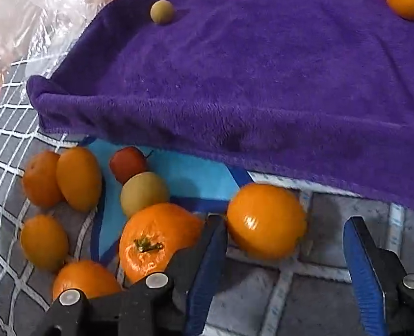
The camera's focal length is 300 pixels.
So how far away from us is the point at [125, 103] in this picture?
[1] 0.167 metres
[2] 0.255 metres
[3] 0.110 metres
Answer: 1
From where this photo was taken, how far away is the red fruit at [127, 163]?
[1] 0.810 metres
[2] 0.371 metres
[3] 0.170 metres
Answer: 3
How far does the small yellow-green fruit at [161, 11] lie from the point of view of this shot?
[1] 0.258 metres
[2] 0.162 metres
Answer: 1
